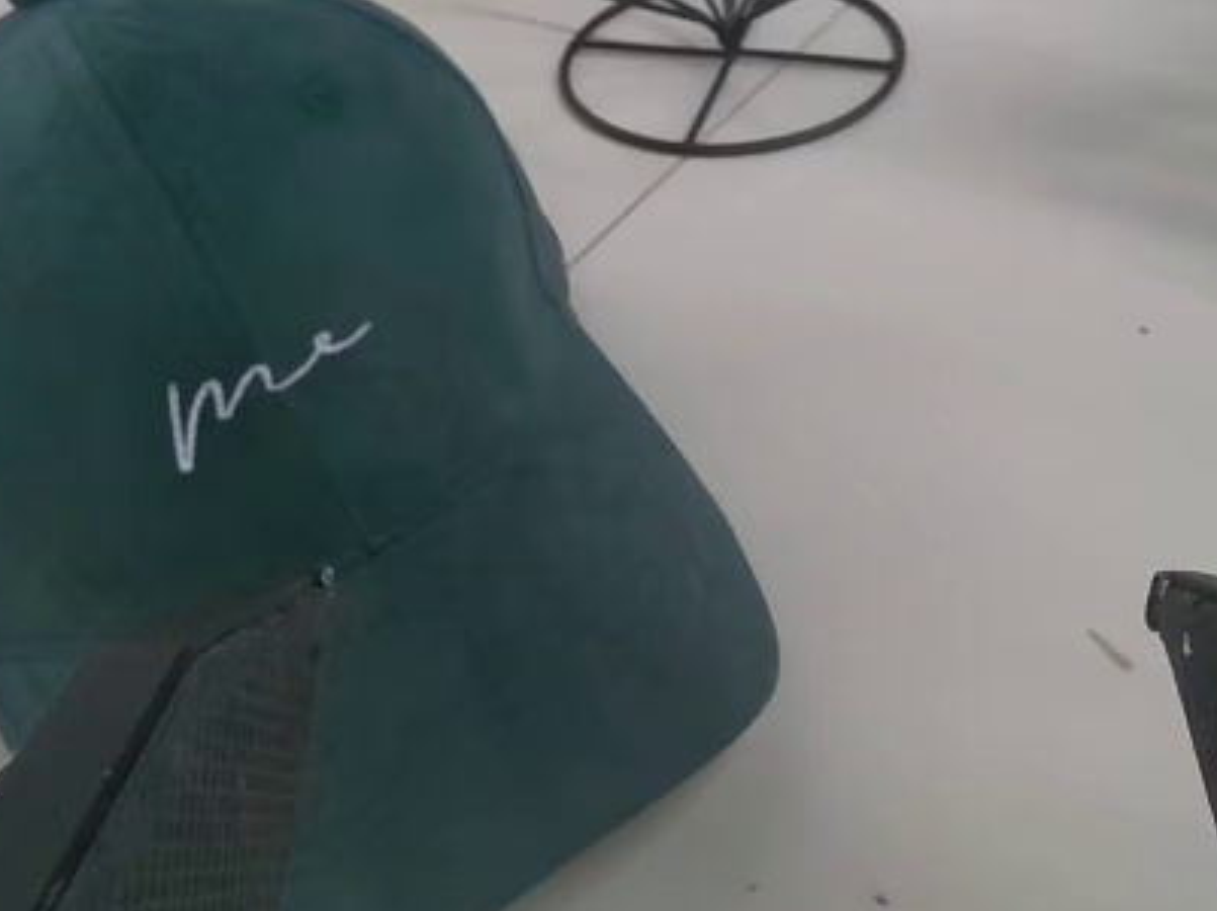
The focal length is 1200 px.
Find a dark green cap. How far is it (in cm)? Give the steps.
Position in the image: (204, 323)
Endpoints: (10, 18), (516, 894)
Size in the image = √((516 − 10)² + (894 − 18)²) = 1012 px
True size ≈ 17.0 cm
Distance = focal length × true size / size in the image = 1200 × 17.0 / 1012 = 20.2 cm
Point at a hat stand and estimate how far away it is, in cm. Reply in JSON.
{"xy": [717, 7], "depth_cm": 41.6}
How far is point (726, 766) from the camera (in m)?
0.212
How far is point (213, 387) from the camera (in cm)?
18.6
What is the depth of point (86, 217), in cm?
18.5
